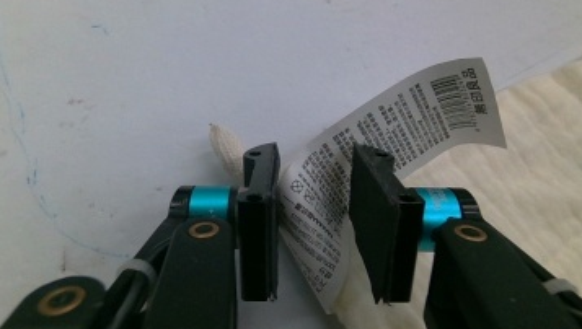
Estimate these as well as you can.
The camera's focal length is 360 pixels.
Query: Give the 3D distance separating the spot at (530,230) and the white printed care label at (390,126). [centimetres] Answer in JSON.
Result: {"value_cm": 6.5}
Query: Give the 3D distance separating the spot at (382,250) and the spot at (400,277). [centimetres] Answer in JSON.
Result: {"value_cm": 0.6}
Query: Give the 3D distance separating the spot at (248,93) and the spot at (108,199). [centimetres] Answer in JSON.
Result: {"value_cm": 5.9}
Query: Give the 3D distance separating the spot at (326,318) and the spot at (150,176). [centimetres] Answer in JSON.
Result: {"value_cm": 6.7}
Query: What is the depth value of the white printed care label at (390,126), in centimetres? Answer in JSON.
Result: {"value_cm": 10.3}
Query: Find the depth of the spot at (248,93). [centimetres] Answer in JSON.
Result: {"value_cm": 12.9}
